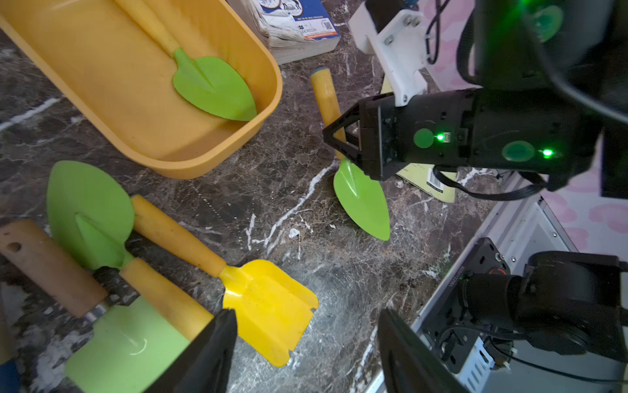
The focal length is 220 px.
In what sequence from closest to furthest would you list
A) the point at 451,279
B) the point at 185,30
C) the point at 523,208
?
the point at 185,30 → the point at 451,279 → the point at 523,208

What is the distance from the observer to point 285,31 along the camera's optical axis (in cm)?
28.1

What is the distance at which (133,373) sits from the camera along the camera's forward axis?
0.602ft

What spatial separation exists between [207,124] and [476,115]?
0.253 meters

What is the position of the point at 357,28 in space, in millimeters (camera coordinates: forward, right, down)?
(195, 46, -139)

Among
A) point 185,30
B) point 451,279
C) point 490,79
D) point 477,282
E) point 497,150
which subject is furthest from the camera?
point 451,279

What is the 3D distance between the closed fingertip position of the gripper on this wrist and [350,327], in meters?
0.198

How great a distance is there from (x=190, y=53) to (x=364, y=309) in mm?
362

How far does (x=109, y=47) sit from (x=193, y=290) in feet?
0.851

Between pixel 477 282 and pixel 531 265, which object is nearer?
pixel 531 265

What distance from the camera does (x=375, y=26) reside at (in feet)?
0.606

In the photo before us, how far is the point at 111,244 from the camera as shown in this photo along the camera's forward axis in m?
0.182

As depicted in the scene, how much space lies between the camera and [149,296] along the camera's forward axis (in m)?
0.183

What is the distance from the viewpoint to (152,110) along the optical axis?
0.237 metres

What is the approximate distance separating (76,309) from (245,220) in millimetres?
145

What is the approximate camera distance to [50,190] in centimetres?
19.3

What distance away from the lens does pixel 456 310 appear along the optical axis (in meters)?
0.308

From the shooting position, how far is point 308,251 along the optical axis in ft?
0.870

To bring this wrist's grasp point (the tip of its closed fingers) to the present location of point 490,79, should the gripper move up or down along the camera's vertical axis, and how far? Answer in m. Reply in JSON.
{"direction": "up", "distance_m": 0.110}

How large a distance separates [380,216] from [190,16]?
1.079 ft

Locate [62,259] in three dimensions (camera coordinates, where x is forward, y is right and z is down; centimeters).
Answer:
(16.8, -18.7, 4.6)

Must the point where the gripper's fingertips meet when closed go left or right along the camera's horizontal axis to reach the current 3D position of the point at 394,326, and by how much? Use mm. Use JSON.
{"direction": "right", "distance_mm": 34}

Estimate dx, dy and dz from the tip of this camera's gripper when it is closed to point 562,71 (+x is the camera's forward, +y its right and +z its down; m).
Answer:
(0.006, 0.118, -0.104)

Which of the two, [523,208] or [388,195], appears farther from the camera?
[523,208]

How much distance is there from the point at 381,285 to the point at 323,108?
0.736 feet

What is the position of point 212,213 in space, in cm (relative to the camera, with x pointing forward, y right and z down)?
(23.8, -10.1, 1.8)
